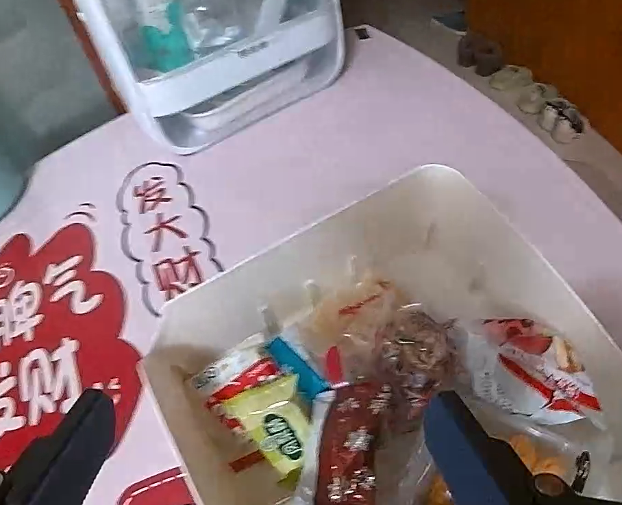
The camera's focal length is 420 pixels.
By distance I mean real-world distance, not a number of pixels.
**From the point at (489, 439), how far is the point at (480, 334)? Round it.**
The direct distance between the point at (489, 439) and the point at (480, 334) works out to 0.15 meters.

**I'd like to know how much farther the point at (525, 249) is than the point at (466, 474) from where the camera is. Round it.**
Compared with the point at (466, 474), the point at (525, 249) is farther from the lens by 0.16 meters.

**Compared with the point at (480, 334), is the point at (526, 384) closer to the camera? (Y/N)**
Y

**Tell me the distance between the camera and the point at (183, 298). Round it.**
The photo places the point at (183, 298) at a depth of 0.25 meters.

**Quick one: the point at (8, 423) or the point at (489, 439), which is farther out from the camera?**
In terms of distance to the camera, between the point at (489, 439) and the point at (8, 423) the larger belongs to the point at (8, 423).

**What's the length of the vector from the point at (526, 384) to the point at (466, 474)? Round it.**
Measured in 3D, the distance from the point at (526, 384) to the point at (466, 474) is 0.13 meters.

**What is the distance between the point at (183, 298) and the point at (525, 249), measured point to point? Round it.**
Straight-line distance, the point at (183, 298) to the point at (525, 249): 0.22 meters.

